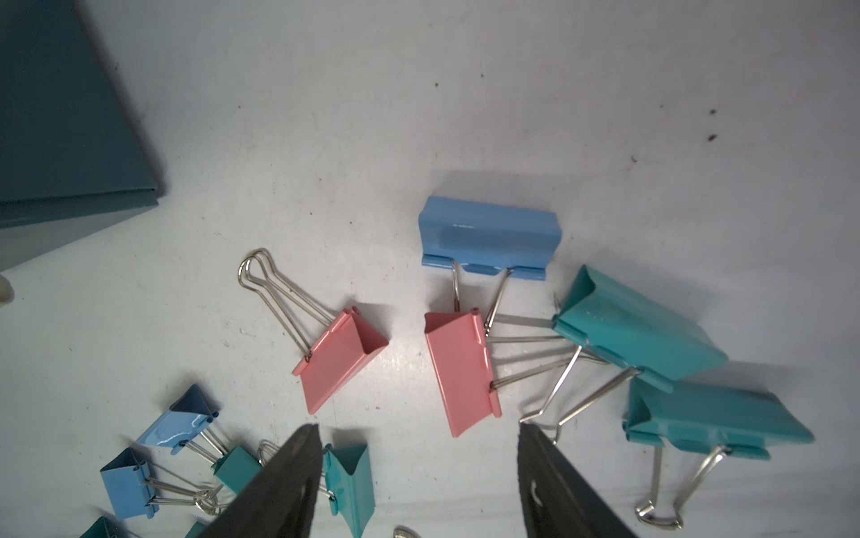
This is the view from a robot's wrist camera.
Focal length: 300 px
If the blue clip @ 491,238 were mistakenly moved to exactly where the pink binder clip @ 350,342 is, would it shift to the right or left?
=> Left
Before grasping, the arm should get the teal clip @ 637,335 into the image centre. Should the camera yaw right or left?
=> Right
Splitting the picture with one vertical line so the pink binder clip @ 350,342 and the blue clip @ 491,238 land on different sides, which side gets the blue clip @ 491,238: left or right?
=> Right
